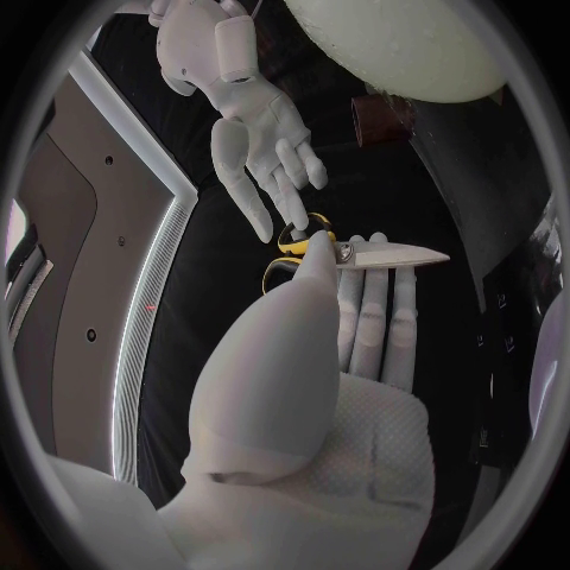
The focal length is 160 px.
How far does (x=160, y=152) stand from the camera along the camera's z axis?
97.1 cm

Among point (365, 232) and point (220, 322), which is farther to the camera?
point (220, 322)

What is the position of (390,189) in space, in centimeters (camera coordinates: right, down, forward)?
(40.1, -29.6, 50.7)

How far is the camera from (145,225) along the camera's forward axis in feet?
3.236

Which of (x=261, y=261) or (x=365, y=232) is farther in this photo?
(x=261, y=261)

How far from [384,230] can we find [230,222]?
825 mm

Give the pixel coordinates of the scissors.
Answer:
[356,251]

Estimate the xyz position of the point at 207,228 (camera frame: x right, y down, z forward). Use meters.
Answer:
(-0.577, -0.331, 1.075)

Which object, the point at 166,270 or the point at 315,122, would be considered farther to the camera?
the point at 166,270

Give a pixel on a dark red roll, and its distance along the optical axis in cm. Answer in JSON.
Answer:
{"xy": [381, 120], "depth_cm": 21.0}

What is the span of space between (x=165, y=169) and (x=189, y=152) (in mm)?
245

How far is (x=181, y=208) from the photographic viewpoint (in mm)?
1275

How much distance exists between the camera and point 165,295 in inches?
42.68

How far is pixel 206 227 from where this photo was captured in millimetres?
1092

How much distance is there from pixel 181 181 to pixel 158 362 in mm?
1274

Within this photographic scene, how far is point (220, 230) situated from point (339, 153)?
2.565 ft

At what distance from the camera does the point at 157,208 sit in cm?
106.5

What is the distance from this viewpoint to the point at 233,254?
80.6cm

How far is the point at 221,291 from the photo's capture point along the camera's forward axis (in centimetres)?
75.9
